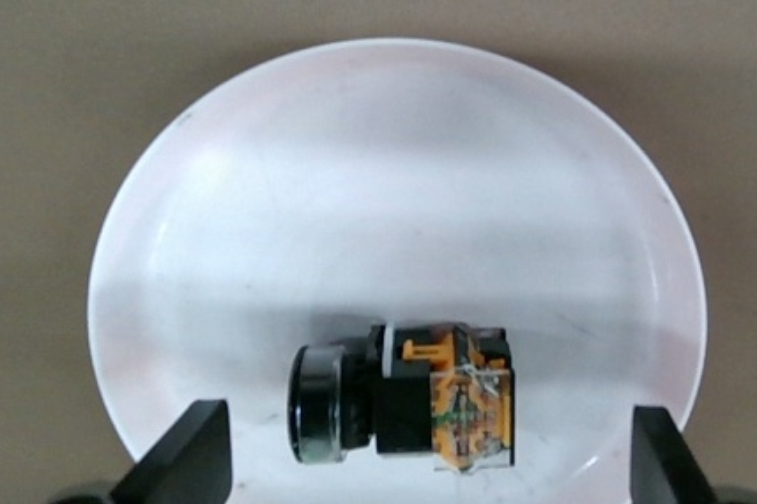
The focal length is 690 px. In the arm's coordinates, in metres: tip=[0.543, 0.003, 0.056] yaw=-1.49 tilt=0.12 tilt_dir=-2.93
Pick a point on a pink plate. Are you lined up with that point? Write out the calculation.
Pink plate: pixel (391, 170)
Where the gripper would land: (443, 318)
Error right in the picture ~ -0.015 m
Error up in the picture ~ 0.048 m
Picture right, in the arm's axes = (cos(yaw), sin(yaw)) = (cos(-1.49), sin(-1.49)) = (0.081, -0.997)
Picture up, in the arm's axes = (-sin(yaw), cos(yaw)) = (0.997, 0.081)
Move = error right * picture right + error up * picture up = -0.015 * (0.081, -0.997) + 0.048 * (0.997, 0.081) = (0.047, 0.019) m
Target = tip + move = (0.543, 0.003) + (0.047, 0.019) = (0.590, 0.022) m
Length of the move = sqrt(0.047**2 + 0.019**2) = 0.051 m
Lined up (within 0.02 m)? 0.051 >= 0.02, so no
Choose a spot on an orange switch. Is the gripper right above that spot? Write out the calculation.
Orange switch: pixel (405, 412)
Where the gripper would land: (443, 318)
Error right in the picture ~ -0.012 m
Error up in the picture ~ -0.018 m
Picture right, in the arm's axes = (cos(yaw), sin(yaw)) = (cos(-1.49), sin(-1.49)) = (0.081, -0.997)
Picture up, in the arm's axes = (-sin(yaw), cos(yaw)) = (0.997, 0.081)
Move = error right * picture right + error up * picture up = -0.012 * (0.081, -0.997) + (-0.018) * (0.997, 0.081) = (-0.019, 0.011) m
Target = tip + move = (0.543, 0.003) + (-0.019, 0.011) = (0.524, 0.014) m
Length of the move = sqrt((-0.019)**2 + 0.011**2) = 0.022 m
Lined up (within 0.02 m)? 0.022 >= 0.02, so no
